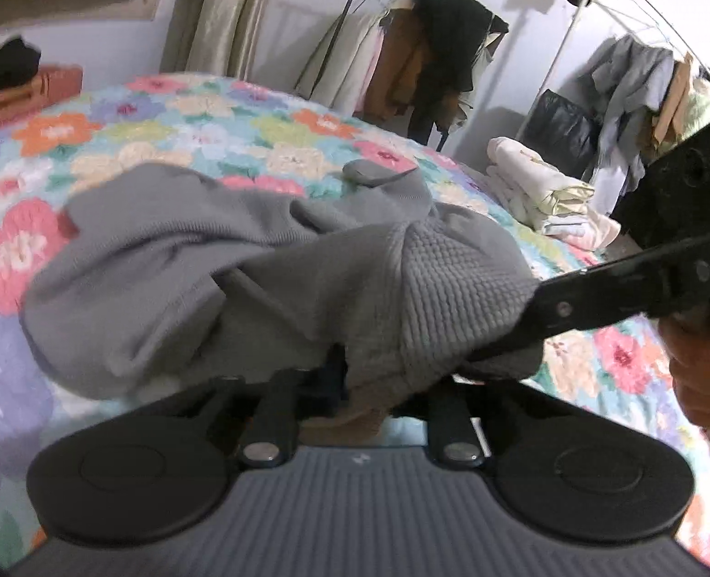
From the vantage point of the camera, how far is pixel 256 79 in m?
1.418

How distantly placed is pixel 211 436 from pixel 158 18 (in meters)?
1.657

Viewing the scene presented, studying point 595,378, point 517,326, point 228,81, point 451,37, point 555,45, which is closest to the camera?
point 517,326

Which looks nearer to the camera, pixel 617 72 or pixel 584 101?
pixel 617 72

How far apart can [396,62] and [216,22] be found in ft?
2.402

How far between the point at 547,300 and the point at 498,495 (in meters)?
0.062

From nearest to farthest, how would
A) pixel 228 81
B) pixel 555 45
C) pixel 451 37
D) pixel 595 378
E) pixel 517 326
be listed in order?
pixel 517 326, pixel 595 378, pixel 228 81, pixel 451 37, pixel 555 45

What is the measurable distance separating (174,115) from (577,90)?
173.9cm

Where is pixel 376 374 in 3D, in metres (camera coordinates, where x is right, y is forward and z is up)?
(0.007, 0.108, -0.028)

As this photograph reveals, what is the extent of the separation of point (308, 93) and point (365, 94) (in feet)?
0.900

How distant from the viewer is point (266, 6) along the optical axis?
1.144 metres

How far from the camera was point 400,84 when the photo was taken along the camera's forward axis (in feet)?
3.584

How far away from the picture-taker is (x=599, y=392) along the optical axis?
0.354m

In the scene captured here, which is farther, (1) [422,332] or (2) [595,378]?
(2) [595,378]

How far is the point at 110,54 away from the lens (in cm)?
80.2

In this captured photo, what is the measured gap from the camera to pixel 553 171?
72.0 centimetres

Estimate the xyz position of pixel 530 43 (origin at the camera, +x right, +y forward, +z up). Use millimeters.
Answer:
(837, 1149, 1157)

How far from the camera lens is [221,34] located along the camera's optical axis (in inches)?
39.33

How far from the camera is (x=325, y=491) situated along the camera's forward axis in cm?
5.3

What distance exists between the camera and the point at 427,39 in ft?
3.206

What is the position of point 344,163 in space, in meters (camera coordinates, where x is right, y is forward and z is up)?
(-0.019, 0.578, 0.222)

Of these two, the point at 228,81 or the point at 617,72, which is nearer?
the point at 228,81

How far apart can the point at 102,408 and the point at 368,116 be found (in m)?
1.246
